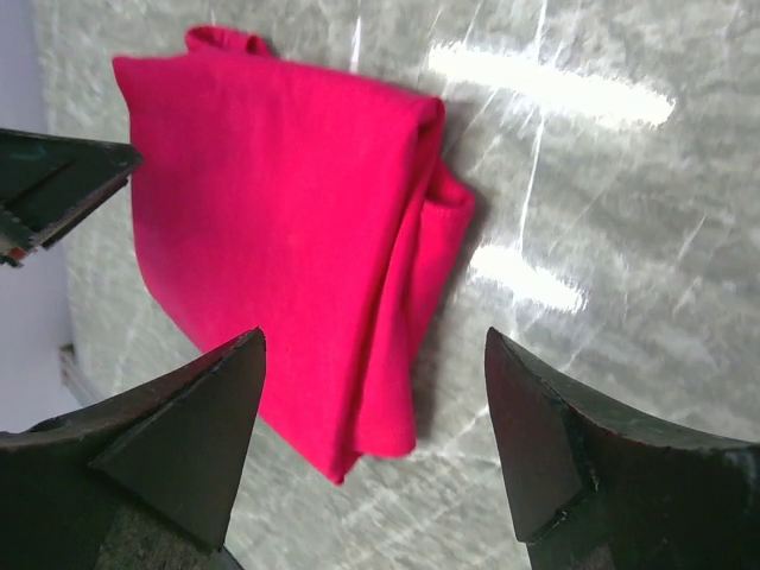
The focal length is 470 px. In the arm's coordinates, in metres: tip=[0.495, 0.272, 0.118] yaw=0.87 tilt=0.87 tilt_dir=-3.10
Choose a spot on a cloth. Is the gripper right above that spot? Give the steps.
Cloth: at (302, 213)
Where the gripper would land: (508, 277)
Gap right in the image ≈ -0.107 m
Gap up in the image ≈ 0.025 m
Image right, in the arm's axes = (cos(yaw), sin(yaw)) = (cos(0.87), sin(0.87)) = (0.645, 0.764)
Image up, in the arm's axes = (-sin(yaw), cos(yaw)) = (-0.764, 0.645)
Move = gap right × image right + gap up × image up = -0.107 × (0.645, 0.764) + 0.025 × (-0.764, 0.645) = (-0.088, -0.066) m
Goal = tip + move = (0.495, 0.272) + (-0.088, -0.066) = (0.407, 0.206) m
Distance to move = √((-0.088)² + (-0.066)²) = 0.110 m
Lined up (within 0.02 m)? 0.110 ≥ 0.02, so no
